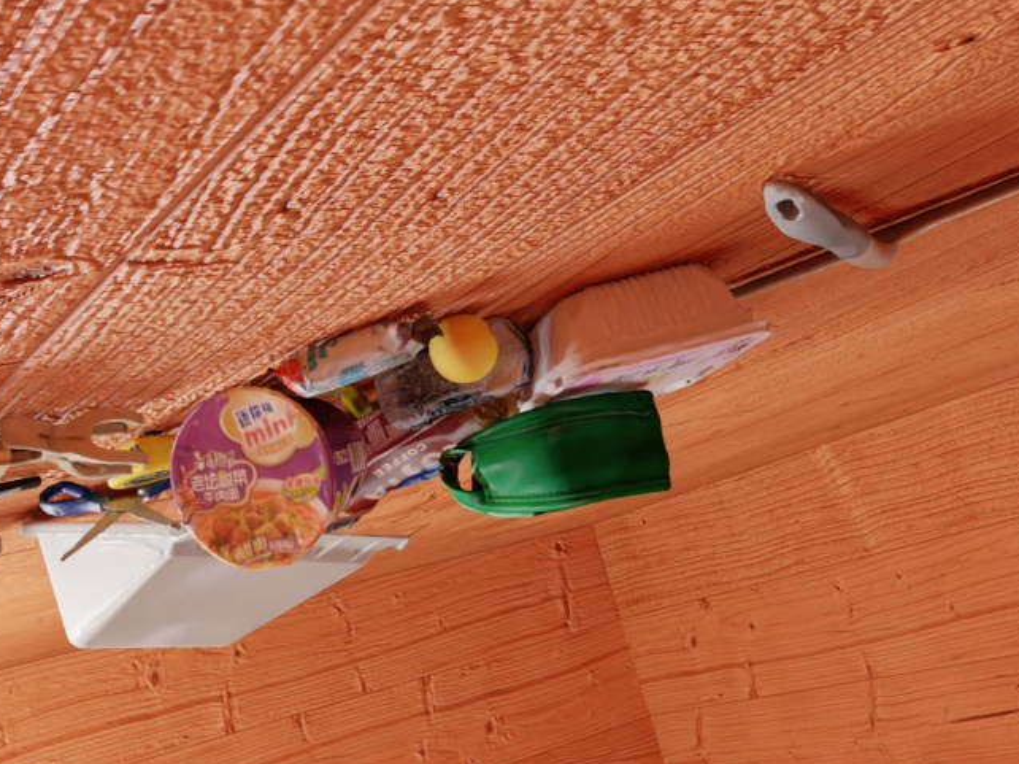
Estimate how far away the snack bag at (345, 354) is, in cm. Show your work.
Edge pixels: (280, 381), (437, 326)
Actual size ≈ 9.4 cm
Size in pixels = sqrt((437 - 280)^2 + (381 - 326)^2) = 166 px
Focal length ≈ 1460 px
Depth = focal length * actual size / size in pixels = 1460 * 9.4 / 166 = 82.7 cm
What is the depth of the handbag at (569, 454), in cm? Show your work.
Edge pixels: (440, 476), (663, 435)
Actual size ≈ 14.7 cm
Size in pixels = sqrt((663 - 440)^2 + (476 - 435)^2) = 227 px
Depth = focal length * actual size / size in pixels = 1460 * 14.7 / 227 = 94.5 cm
